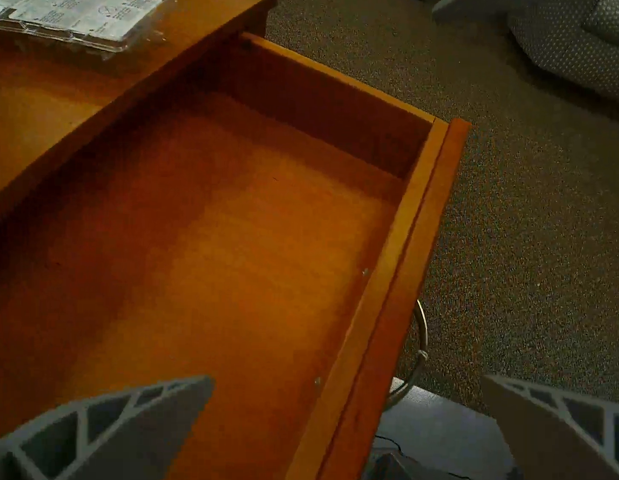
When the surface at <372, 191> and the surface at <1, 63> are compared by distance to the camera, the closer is the surface at <1, 63>.
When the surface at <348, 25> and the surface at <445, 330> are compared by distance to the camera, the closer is the surface at <445, 330>.
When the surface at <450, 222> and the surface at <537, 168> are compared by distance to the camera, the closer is the surface at <450, 222>.
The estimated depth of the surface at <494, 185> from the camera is 51.4 inches.
